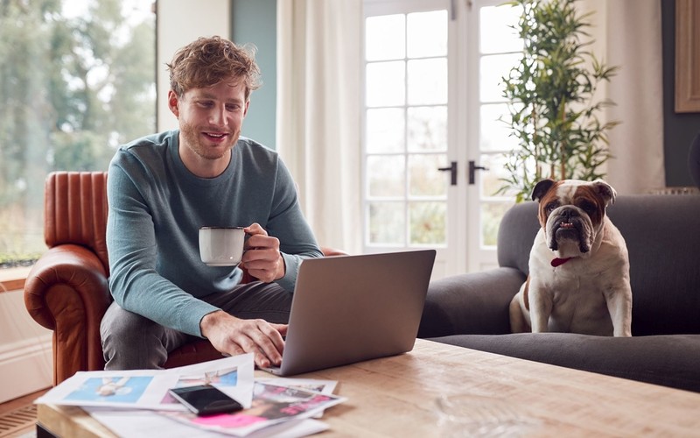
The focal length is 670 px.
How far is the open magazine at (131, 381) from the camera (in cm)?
109.7
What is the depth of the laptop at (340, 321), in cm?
125.9
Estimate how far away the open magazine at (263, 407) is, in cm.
98.8
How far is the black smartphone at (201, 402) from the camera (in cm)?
100.6
